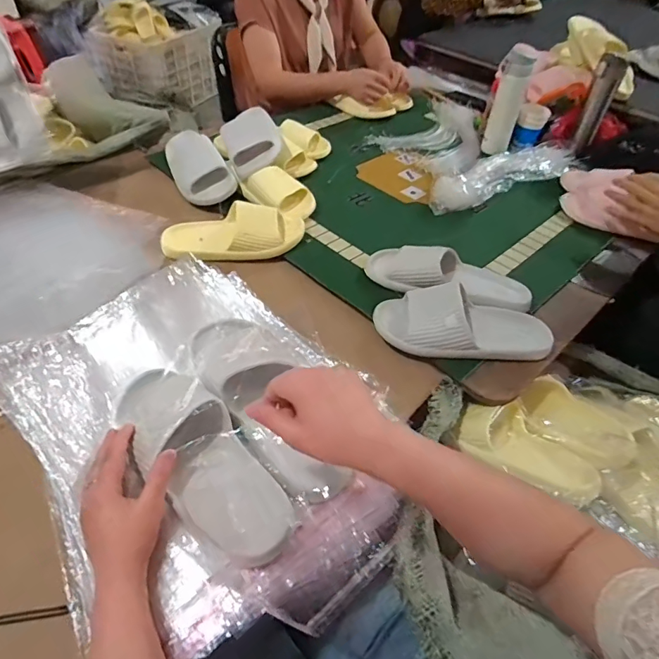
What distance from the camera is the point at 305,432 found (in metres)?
0.39

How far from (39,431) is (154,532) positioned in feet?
0.61

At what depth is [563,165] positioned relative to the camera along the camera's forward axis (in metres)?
1.09

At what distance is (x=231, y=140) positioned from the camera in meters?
0.96

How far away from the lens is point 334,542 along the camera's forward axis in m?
0.48

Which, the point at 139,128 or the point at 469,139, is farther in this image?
the point at 469,139

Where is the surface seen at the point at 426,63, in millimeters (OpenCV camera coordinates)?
(327, -899, 1550)

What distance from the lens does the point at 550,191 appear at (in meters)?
1.00

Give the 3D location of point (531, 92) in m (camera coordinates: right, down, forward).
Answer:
(0.531, -0.624, 1.209)

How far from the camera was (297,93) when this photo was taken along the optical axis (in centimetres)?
133.4

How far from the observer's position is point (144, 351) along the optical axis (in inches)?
24.50

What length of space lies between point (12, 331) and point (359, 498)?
0.55 metres

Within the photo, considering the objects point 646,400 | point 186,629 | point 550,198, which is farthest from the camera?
point 550,198

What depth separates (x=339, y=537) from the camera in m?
0.48

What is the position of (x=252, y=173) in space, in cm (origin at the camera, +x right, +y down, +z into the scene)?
(-15.7, -31.8, 93.6)

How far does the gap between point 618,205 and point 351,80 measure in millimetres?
757

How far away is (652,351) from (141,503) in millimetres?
1091

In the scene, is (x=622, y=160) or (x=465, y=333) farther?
(x=622, y=160)

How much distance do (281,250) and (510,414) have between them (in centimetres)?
45.6

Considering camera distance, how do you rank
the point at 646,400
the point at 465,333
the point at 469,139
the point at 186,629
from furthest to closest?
the point at 469,139 → the point at 646,400 → the point at 465,333 → the point at 186,629

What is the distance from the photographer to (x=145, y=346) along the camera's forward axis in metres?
0.63

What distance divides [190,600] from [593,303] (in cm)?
72.7

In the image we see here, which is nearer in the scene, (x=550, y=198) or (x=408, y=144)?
(x=550, y=198)
